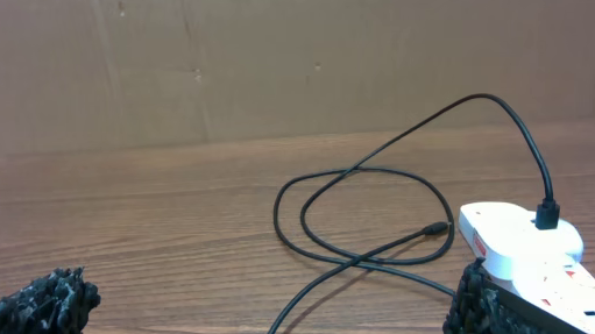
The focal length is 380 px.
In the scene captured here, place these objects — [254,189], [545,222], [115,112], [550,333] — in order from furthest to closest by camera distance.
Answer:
[115,112] > [254,189] > [545,222] > [550,333]

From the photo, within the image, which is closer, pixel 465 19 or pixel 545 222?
pixel 545 222

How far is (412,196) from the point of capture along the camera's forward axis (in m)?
0.456

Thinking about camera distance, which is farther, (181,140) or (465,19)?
(181,140)

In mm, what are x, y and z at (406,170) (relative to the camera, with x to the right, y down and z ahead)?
(144, 4, 511)

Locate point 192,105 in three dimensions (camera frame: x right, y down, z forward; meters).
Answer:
(-0.175, -0.103, 0.618)

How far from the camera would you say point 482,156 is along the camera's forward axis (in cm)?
52.8

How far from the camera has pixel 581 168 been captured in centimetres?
48.3

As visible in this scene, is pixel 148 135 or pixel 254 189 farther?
pixel 148 135

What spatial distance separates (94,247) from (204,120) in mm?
286

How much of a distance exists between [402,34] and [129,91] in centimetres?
44.3

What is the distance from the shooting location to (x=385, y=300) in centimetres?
32.3

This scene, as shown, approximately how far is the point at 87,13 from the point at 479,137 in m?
0.625

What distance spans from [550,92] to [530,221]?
39.4 centimetres

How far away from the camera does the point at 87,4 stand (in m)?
0.545

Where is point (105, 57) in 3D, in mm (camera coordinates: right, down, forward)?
(-310, -176, 582)

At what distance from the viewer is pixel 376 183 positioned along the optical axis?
1.594 ft

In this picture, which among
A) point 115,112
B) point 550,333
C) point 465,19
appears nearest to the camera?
point 550,333

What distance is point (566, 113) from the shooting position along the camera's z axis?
0.621 m

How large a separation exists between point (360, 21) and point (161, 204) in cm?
38.5

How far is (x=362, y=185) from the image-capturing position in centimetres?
48.2

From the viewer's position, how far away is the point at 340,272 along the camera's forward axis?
1.162ft

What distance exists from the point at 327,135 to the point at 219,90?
0.631ft
